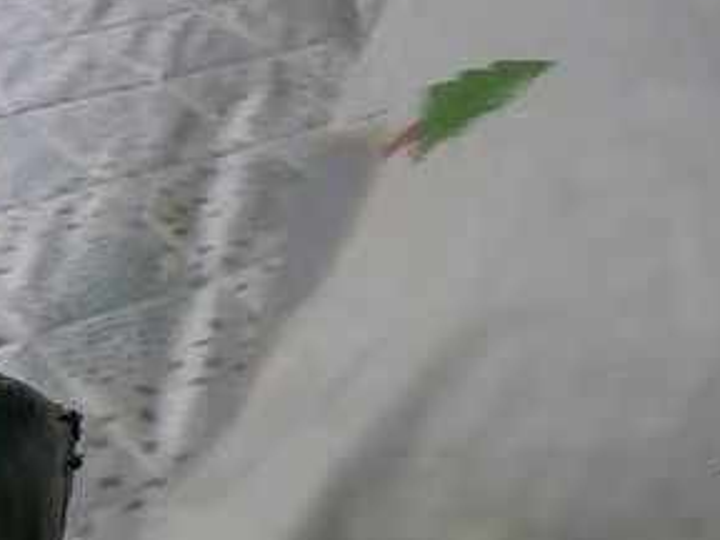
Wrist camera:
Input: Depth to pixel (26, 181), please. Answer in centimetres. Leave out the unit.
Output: 53.8
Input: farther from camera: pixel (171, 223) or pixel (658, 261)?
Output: pixel (171, 223)
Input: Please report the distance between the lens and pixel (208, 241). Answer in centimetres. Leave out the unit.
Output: 50.0
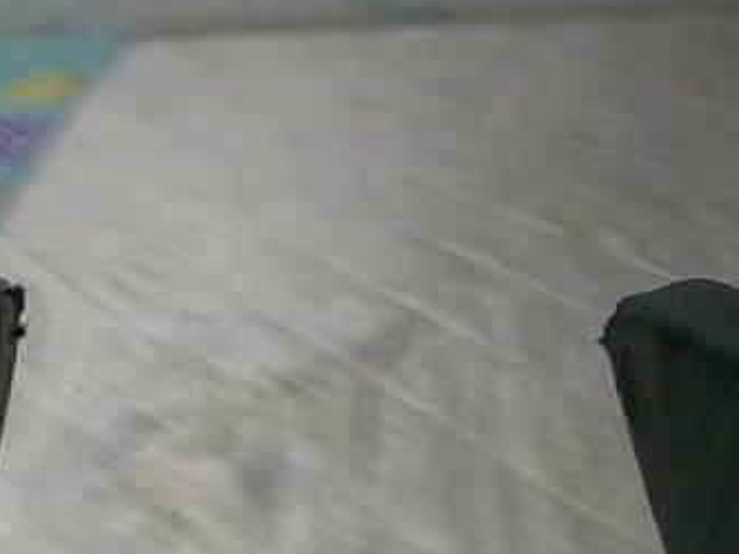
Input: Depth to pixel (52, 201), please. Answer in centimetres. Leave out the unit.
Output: 99.0
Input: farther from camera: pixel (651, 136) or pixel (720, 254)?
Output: pixel (651, 136)
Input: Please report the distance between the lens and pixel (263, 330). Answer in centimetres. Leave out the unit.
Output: 78.1
